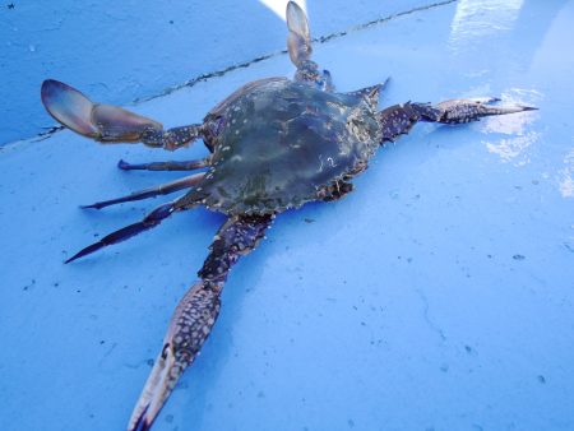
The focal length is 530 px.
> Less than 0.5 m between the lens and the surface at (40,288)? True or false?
true
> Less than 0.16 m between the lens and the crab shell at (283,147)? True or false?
false
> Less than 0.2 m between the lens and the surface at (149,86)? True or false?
false
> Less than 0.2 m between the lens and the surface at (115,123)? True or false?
false
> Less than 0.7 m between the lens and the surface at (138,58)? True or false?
true
